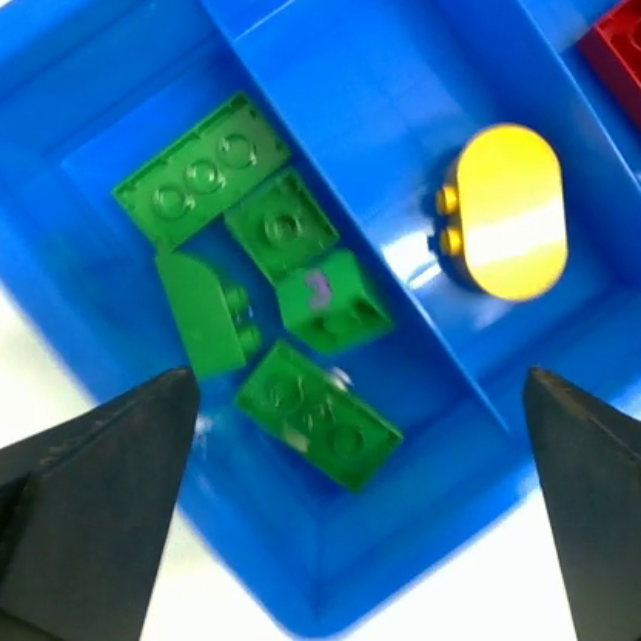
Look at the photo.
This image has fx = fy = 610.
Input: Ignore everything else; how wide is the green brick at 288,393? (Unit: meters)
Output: 0.031
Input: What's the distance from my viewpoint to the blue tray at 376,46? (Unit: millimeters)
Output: 246
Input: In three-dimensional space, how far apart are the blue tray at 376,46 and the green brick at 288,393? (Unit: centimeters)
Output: 14.6
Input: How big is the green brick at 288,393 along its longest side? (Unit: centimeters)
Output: 6.4
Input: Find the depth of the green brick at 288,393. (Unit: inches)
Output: 9.6
